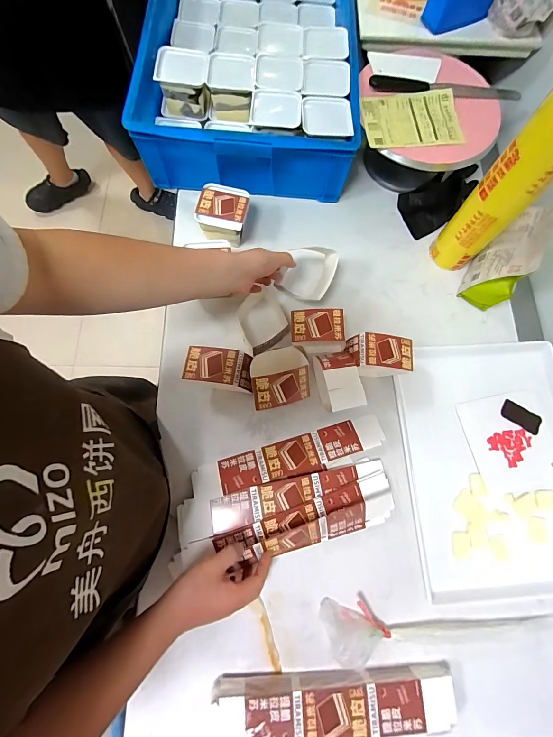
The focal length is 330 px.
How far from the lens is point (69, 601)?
28.6 centimetres

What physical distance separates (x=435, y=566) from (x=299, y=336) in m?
0.447

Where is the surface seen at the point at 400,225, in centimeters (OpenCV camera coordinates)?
(28.3, -32.8, 71.7)

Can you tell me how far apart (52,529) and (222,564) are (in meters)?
0.258

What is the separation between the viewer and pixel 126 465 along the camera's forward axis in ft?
1.217

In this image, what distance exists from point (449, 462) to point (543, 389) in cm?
24.1

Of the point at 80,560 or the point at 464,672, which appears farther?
the point at 464,672

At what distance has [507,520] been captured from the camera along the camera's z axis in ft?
1.882

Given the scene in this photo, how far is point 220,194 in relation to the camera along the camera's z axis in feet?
2.042

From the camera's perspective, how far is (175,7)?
70.5cm

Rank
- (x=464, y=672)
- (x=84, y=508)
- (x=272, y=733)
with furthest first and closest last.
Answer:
(x=464, y=672), (x=272, y=733), (x=84, y=508)

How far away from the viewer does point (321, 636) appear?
53.2cm

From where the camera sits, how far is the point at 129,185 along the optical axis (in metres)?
1.609

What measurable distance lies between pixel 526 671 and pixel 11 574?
740 mm

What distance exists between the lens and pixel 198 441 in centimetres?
60.1

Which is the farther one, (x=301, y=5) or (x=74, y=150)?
(x=74, y=150)

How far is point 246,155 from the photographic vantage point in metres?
0.596

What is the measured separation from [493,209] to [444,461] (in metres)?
0.442

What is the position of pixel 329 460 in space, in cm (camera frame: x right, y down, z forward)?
(9.5, 15.9, 58.4)

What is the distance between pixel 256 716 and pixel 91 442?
0.462 m

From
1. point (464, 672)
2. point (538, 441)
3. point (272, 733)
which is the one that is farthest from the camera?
point (538, 441)

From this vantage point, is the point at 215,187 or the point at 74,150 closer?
the point at 215,187

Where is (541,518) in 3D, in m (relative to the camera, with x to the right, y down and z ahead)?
(0.463, 0.258, 0.574)
